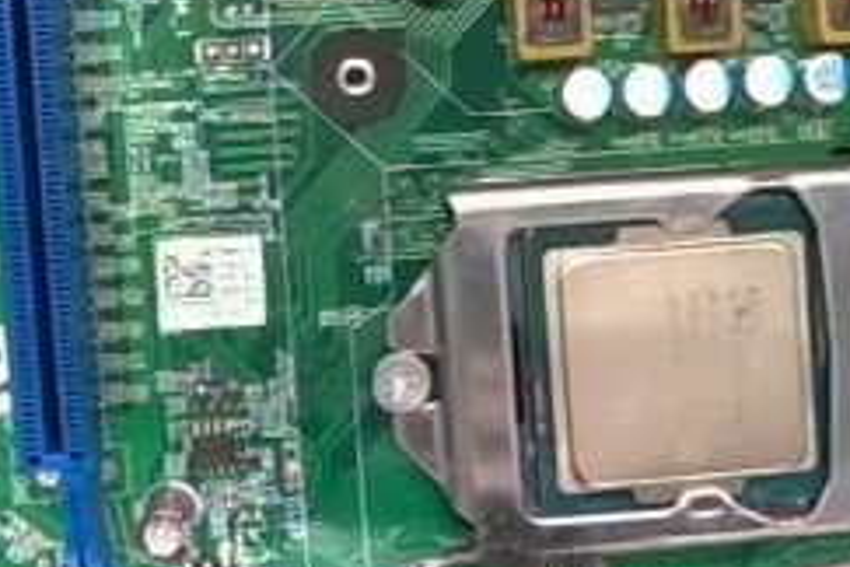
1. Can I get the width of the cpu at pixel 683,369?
About 0.032 meters.
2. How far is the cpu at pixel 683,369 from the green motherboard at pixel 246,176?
Roughly 0.059 meters.
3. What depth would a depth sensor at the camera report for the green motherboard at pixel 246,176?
0.172 meters from the camera.
